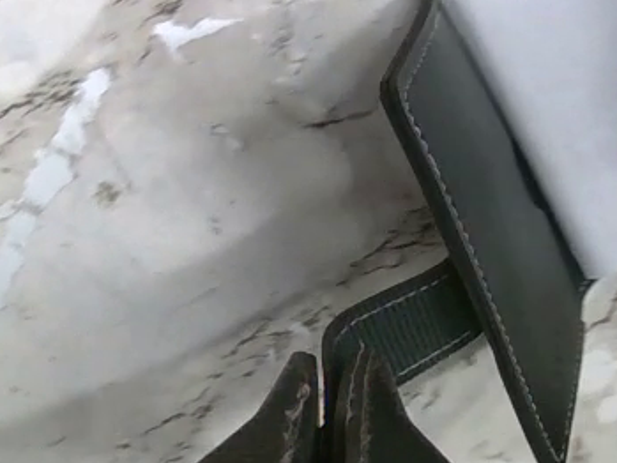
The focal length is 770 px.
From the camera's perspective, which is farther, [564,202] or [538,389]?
[564,202]

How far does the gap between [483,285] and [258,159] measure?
6.7 centimetres

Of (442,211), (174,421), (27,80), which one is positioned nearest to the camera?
(442,211)

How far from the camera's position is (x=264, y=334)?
0.638ft

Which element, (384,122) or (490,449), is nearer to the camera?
(384,122)

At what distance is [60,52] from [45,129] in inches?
0.66

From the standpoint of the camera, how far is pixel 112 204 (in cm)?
17.8

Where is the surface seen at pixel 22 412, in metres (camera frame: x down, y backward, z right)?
(0.041, -0.176, -0.064)

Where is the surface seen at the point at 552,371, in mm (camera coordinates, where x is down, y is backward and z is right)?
(32, -171, 56)

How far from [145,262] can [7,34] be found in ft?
0.18

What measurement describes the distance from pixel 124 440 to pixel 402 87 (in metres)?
0.11

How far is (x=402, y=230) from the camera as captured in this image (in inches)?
8.06

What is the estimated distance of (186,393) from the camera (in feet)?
0.62

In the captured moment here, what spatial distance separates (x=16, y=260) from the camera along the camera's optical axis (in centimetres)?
17.2

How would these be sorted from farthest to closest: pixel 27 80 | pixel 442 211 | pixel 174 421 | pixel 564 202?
pixel 564 202 → pixel 174 421 → pixel 27 80 → pixel 442 211

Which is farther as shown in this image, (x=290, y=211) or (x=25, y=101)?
(x=290, y=211)

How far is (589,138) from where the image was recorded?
0.686 ft

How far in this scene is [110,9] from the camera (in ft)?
0.57

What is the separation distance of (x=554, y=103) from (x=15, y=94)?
0.437 ft

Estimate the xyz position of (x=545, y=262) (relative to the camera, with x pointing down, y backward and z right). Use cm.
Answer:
(0.8, -19.2, 6.1)

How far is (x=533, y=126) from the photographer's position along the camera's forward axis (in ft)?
0.67

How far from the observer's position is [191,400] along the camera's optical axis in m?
0.19

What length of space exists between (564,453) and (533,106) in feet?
0.30
